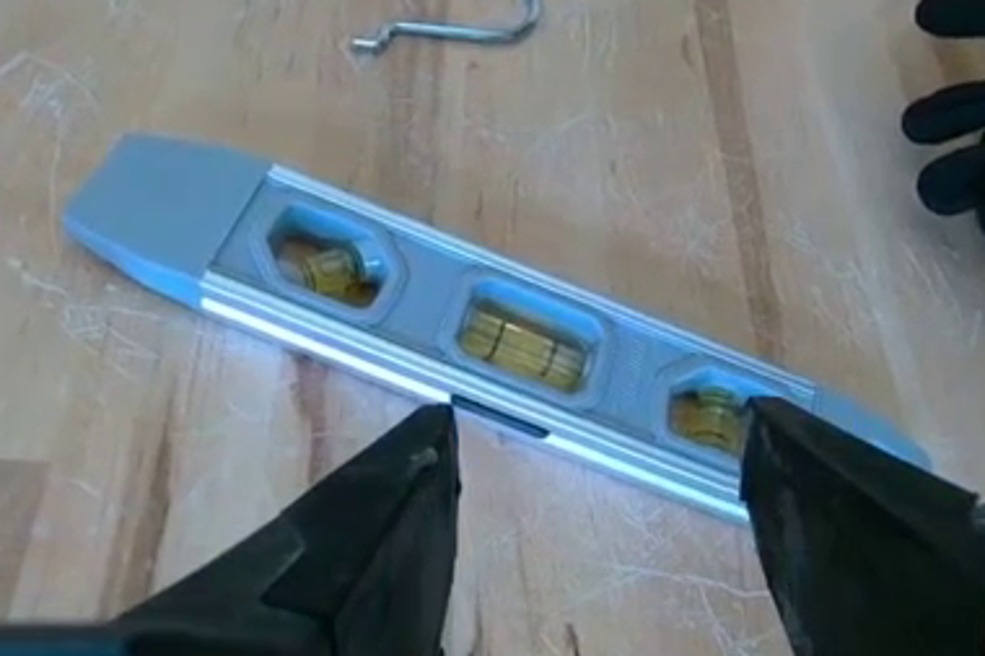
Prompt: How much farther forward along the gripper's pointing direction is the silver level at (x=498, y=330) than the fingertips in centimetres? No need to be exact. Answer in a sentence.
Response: The forward offset of the silver level at (x=498, y=330) from the gripper's fingertips along the tool axis is 10 cm.

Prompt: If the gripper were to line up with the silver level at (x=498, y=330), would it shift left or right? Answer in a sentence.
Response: In the photo, the silver level at (x=498, y=330) is found to the left of the gripper.

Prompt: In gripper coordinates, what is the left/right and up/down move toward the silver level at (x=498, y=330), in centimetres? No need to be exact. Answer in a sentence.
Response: In the gripper's frame, pointing the fingers straight at the silver level at (x=498, y=330) calls for a shift of 2 cm to the left and 3 cm down.

